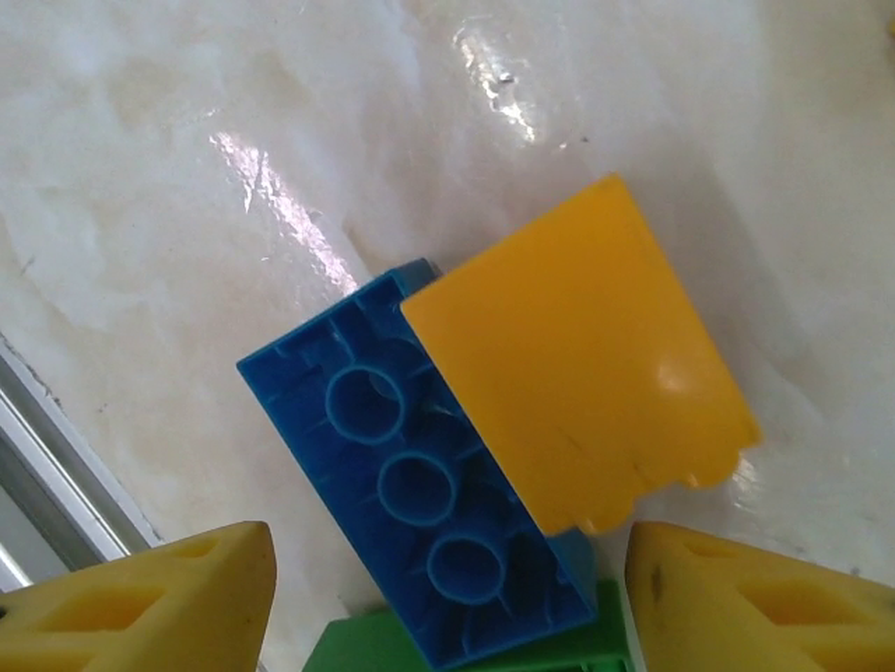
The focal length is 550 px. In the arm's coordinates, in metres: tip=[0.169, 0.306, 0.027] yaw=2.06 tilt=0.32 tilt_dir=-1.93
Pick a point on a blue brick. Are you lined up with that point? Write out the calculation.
Blue brick: pixel (406, 490)
Where the gripper would land: (451, 550)
Gap right in the picture ≈ -0.008 m
Gap up in the picture ≈ 0.011 m
Picture right, in the arm's axes = (cos(yaw), sin(yaw)) = (cos(2.06), sin(2.06)) = (-0.470, 0.883)
Picture up, in the arm's axes = (-sin(yaw), cos(yaw)) = (-0.883, -0.470)
Move = gap right × picture right + gap up × picture up = -0.008 × (-0.470, 0.883) + 0.011 × (-0.883, -0.470) = (-0.006, -0.012) m
New position = tip + move = (0.169, 0.306) + (-0.006, -0.012) = (0.163, 0.294) m
Length of the move = √((-0.006)² + (-0.012)²) = 0.013 m
Lined up (within 0.02 m)? 0.013 < 0.02, so yes
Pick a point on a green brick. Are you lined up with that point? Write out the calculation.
Green brick: pixel (367, 646)
Where the gripper would land: (451, 550)
Gap right in the picture ≈ -0.020 m
Gap up in the picture ≈ -0.030 m
Picture right, in the arm's axes = (cos(yaw), sin(yaw)) = (cos(2.06), sin(2.06)) = (-0.470, 0.883)
Picture up, in the arm's axes = (-sin(yaw), cos(yaw)) = (-0.883, -0.470)
Move = gap right × picture right + gap up × picture up = -0.020 × (-0.470, 0.883) + (-0.030) × (-0.883, -0.470) = (0.036, -0.004) m
New position = tip + move = (0.169, 0.306) + (0.036, -0.004) = (0.205, 0.302) m
Length of the move = √(0.036² + (-0.004)²) = 0.036 m
Lined up (within 0.02 m)? 0.036 ≥ 0.02, so no
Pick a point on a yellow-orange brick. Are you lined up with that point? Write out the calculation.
Yellow-orange brick: pixel (574, 364)
Where the gripper would land: (451, 550)
Gap right in the picture ≈ 0.019 m
Gap up in the picture ≈ 0.035 m
Picture right, in the arm's axes = (cos(yaw), sin(yaw)) = (cos(2.06), sin(2.06)) = (-0.470, 0.883)
Picture up, in the arm's axes = (-sin(yaw), cos(yaw)) = (-0.883, -0.470)
Move = gap right × picture right + gap up × picture up = 0.019 × (-0.470, 0.883) + 0.035 × (-0.883, -0.470) = (-0.040, 0.000) m
New position = tip + move = (0.169, 0.306) + (-0.040, 0.000) = (0.129, 0.306) m
Length of the move = √((-0.040)² + 0.000²) = 0.040 m
Lined up (within 0.02 m)? 0.040 ≥ 0.02, so no
